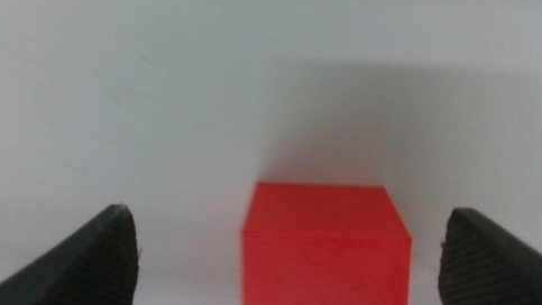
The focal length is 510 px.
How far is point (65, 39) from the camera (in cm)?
18.8
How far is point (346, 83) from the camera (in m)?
0.18
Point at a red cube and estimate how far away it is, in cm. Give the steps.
Location: (325, 237)
Edges: (242, 246), (410, 246)
Size in pixels = 410 − 242 = 168 px
True size ≈ 4.9 cm
Depth = focal length × true size / size in pixels = 510 × 4.9 / 168 = 14.9 cm
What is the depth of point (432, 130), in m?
0.18
